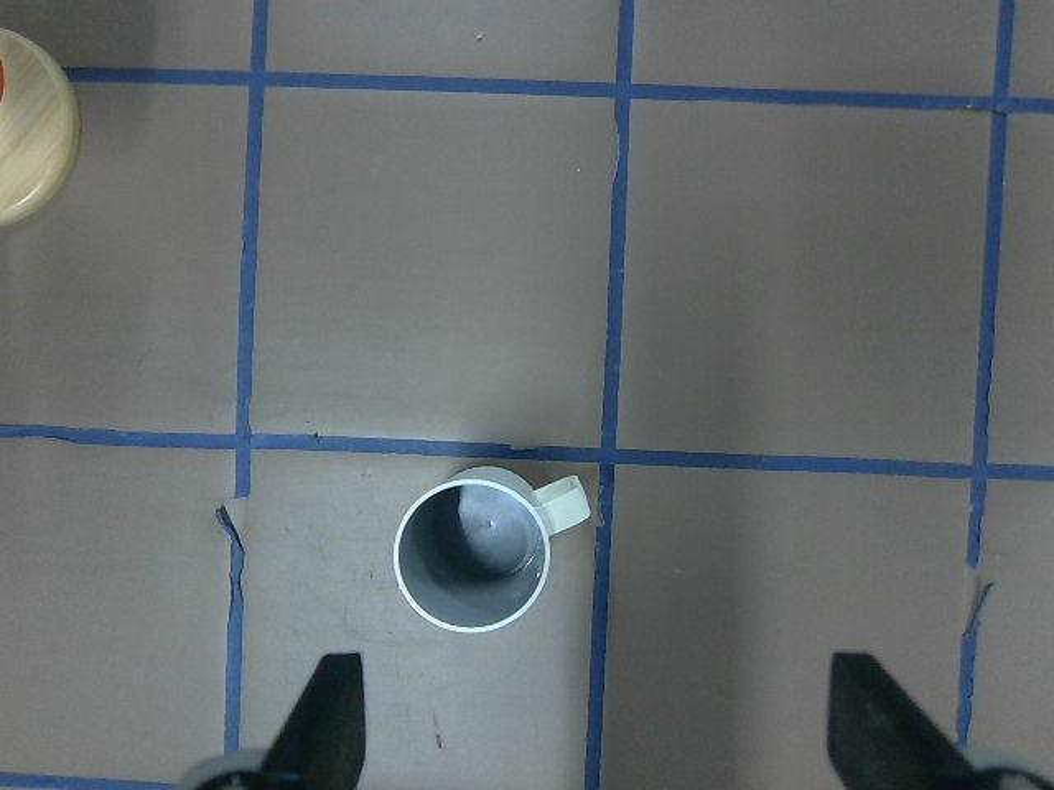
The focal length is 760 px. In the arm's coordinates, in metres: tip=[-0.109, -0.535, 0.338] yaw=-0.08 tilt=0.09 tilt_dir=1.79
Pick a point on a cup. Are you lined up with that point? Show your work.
Cup: pixel (473, 552)
Going straight down, the gripper lands at: (566, 483)
Offset right in the image ≈ -0.061 m
Offset up in the image ≈ -0.050 m
Image right, in the arm's axes = (cos(yaw), sin(yaw)) = (cos(-0.08), sin(-0.08)) = (0.997, -0.080)
Image up, in the arm's axes = (-sin(yaw), cos(yaw)) = (0.080, 0.997)
Move = offset right * image right + offset up * image up = -0.061 * (0.997, -0.080) + (-0.050) * (0.080, 0.997) = (-0.065, -0.045) m
New position = tip + move = (-0.109, -0.535) + (-0.065, -0.045) = (-0.174, -0.580) m
Distance to move = sqrt((-0.065)^2 + (-0.045)^2) = 0.079 m
Lined up (within 0.02 m)? 0.079 >= 0.02, so no
